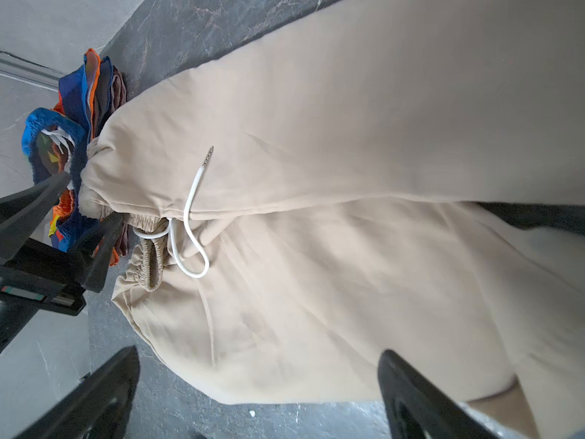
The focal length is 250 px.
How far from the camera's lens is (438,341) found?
161 mm

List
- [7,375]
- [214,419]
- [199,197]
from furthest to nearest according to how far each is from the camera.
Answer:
[7,375] → [214,419] → [199,197]

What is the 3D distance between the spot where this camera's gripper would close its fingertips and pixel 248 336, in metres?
0.15

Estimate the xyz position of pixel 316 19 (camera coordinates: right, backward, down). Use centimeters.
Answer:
(1.8, -19.6, -14.6)

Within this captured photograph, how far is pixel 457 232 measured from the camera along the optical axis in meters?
0.16

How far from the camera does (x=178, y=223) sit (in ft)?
0.86

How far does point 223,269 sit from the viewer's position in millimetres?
248

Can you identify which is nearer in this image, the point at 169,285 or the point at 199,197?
the point at 199,197

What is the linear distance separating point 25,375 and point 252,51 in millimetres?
819

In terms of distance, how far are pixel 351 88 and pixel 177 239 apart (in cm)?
22.1

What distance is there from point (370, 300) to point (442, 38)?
0.523 feet

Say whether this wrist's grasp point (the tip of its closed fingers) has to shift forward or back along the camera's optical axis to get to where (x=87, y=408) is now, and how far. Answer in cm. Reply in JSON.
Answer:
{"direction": "back", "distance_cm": 3.5}

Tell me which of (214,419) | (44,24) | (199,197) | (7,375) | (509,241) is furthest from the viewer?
(7,375)

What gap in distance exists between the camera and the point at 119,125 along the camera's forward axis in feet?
0.82

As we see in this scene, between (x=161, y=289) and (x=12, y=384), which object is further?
(x=12, y=384)

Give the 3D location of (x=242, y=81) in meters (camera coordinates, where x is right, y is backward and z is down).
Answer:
(-0.048, -0.224, -0.120)

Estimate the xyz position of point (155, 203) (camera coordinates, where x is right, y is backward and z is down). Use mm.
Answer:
(-144, -242, -16)

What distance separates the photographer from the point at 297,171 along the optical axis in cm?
19.2

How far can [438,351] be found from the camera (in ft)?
0.53

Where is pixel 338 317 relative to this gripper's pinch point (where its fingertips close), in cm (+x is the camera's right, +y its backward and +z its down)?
(4.5, -9.1, 1.6)

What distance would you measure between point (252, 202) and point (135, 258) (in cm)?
20.5

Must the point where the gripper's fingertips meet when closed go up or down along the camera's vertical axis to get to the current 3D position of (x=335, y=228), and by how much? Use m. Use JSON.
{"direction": "up", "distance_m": 0.044}

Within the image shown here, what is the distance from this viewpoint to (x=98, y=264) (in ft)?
0.76

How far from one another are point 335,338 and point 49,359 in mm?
767

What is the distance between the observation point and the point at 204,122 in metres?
0.24

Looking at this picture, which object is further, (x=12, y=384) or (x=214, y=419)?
(x=12, y=384)

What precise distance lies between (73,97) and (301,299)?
507 millimetres
